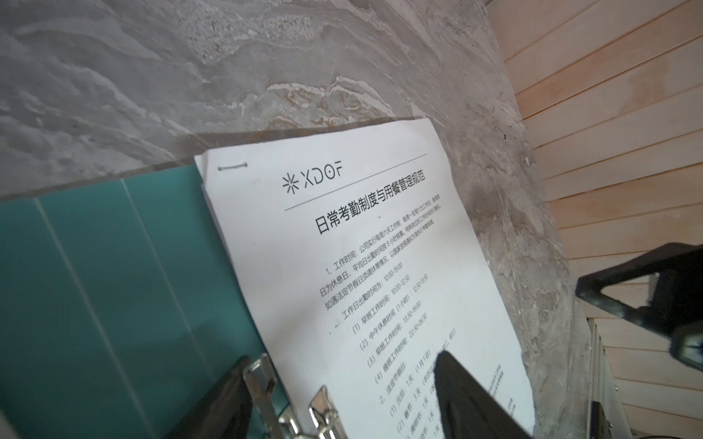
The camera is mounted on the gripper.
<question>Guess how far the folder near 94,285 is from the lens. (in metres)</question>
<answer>~0.077 metres</answer>
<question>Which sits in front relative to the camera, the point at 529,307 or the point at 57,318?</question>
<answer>the point at 57,318</answer>
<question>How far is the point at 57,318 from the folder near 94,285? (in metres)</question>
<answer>~0.011 metres</answer>
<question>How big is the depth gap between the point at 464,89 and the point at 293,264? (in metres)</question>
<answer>~0.205 metres</answer>
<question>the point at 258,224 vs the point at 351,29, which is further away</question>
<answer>the point at 351,29</answer>
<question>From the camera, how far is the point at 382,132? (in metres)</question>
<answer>~0.179 metres</answer>
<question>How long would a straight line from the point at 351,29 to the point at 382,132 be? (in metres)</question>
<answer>~0.084 metres</answer>
